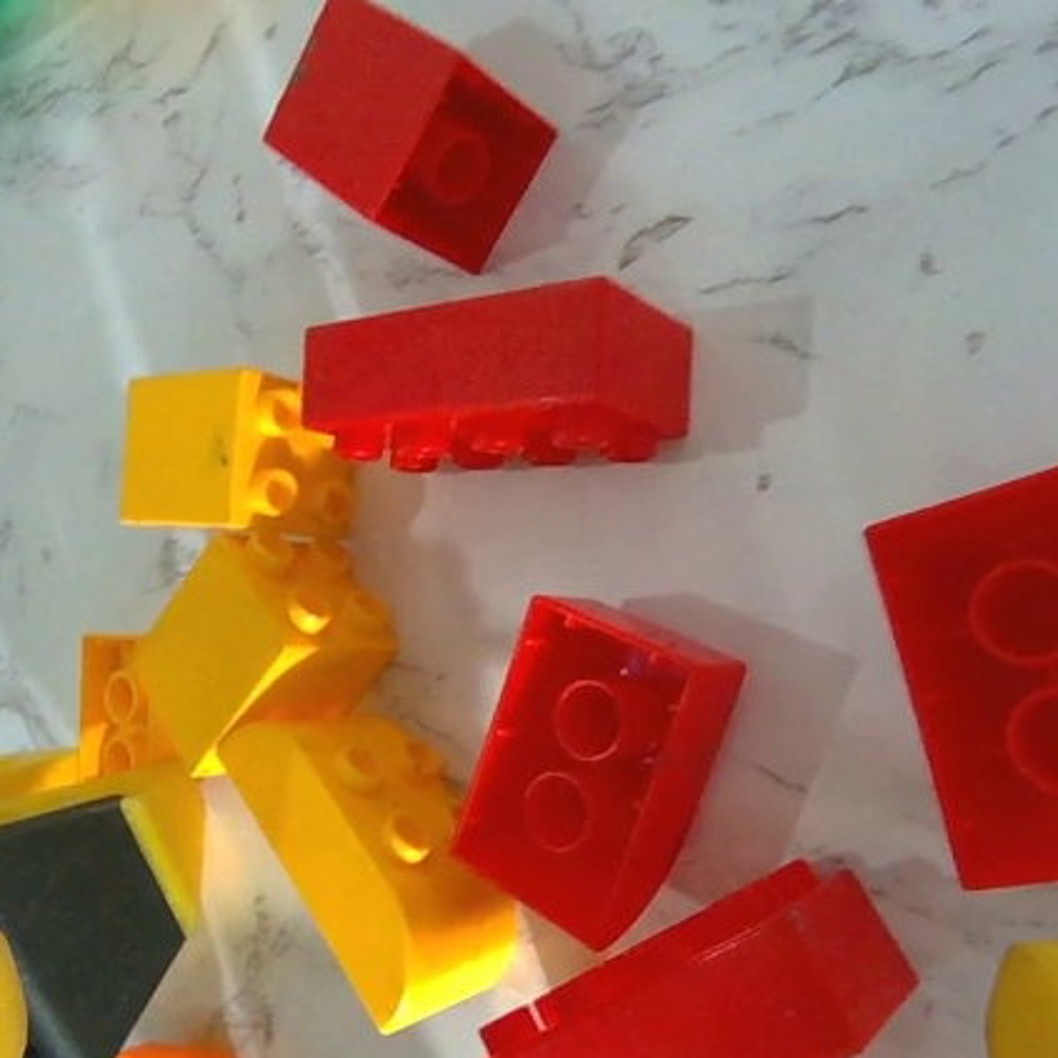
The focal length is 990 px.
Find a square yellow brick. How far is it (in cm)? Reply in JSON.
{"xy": [218, 451], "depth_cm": 19.4}
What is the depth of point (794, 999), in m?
0.127
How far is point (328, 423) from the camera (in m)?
0.177
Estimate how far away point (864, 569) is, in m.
0.152
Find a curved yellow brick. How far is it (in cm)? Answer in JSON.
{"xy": [346, 794], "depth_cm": 17.6}
